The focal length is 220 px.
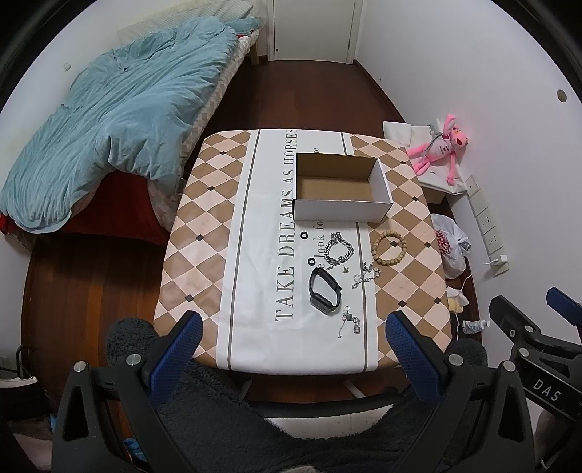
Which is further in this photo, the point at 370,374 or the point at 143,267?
the point at 143,267

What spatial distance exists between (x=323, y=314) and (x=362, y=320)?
6.9 centimetres

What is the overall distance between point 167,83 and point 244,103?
1036 mm

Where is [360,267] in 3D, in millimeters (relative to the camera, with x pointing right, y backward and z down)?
(125, -396, 37)

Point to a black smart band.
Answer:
[325, 291]

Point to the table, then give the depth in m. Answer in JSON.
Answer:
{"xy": [203, 225], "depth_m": 0.425}

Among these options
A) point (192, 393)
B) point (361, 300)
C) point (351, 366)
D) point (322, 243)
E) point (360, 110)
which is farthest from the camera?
point (360, 110)

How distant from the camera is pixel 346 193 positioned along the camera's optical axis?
46.1 cm

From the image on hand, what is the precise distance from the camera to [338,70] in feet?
5.58

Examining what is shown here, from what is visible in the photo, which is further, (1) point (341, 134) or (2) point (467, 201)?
(2) point (467, 201)

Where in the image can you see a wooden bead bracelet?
(389, 250)

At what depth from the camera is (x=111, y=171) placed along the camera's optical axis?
0.41 meters

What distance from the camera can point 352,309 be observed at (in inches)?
14.35

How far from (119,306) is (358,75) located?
8.609 ft

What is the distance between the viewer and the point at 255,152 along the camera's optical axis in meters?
0.51

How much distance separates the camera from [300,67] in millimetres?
1706

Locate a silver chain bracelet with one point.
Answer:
(338, 250)

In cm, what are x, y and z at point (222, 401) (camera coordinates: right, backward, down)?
(-10.7, -26.7, 23.4)

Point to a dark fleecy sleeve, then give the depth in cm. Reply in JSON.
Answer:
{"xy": [255, 418], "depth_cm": 26.6}

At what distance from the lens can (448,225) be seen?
786mm

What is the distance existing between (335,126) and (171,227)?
1.16m

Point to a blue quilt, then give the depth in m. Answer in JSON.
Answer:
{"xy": [120, 120], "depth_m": 0.360}

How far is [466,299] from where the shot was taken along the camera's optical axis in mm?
675
